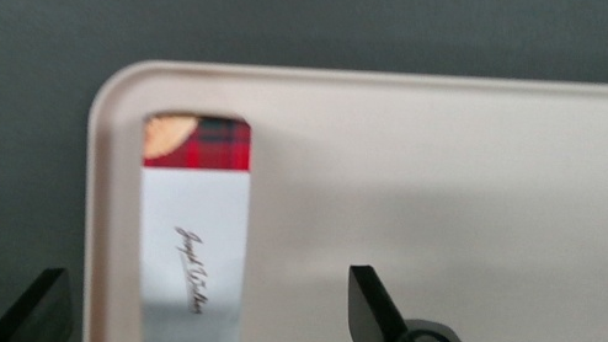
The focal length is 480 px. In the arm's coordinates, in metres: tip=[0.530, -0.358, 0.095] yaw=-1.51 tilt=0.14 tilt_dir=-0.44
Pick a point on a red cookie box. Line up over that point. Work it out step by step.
Red cookie box: pixel (196, 263)
Going straight down, the gripper lands at: (205, 249)
Error right in the image: about -0.003 m
Error up in the image: about -0.006 m
Image right, in the arm's axes = (cos(yaw), sin(yaw)) = (cos(-1.51), sin(-1.51)) = (0.061, -0.998)
Image up, in the arm's axes = (-sin(yaw), cos(yaw)) = (0.998, 0.061)
Move = error right * image right + error up * image up = -0.003 * (0.061, -0.998) + (-0.006) * (0.998, 0.061) = (-0.006, 0.003) m
New position = tip + move = (0.530, -0.358) + (-0.006, 0.003) = (0.524, -0.355) m
Distance to move = sqrt((-0.006)^2 + 0.003^2) = 0.007 m
Lined up to begin with (within 0.02 m)? 0.007 < 0.02, so yes
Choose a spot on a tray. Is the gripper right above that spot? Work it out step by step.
Tray: pixel (436, 159)
Going straight down, the gripper lands at: (205, 249)
Error right in the image: about 0.125 m
Error up in the image: about 0.023 m
Image right, in the arm's axes = (cos(yaw), sin(yaw)) = (cos(-1.51), sin(-1.51)) = (0.061, -0.998)
Image up, in the arm's axes = (-sin(yaw), cos(yaw)) = (0.998, 0.061)
Move = error right * image right + error up * image up = 0.125 * (0.061, -0.998) + 0.023 * (0.998, 0.061) = (0.031, -0.123) m
New position = tip + move = (0.530, -0.358) + (0.031, -0.123) = (0.561, -0.481) m
Distance to move = sqrt(0.031^2 + (-0.123)^2) = 0.127 m
Lined up (within 0.02 m)? 0.127 >= 0.02, so no
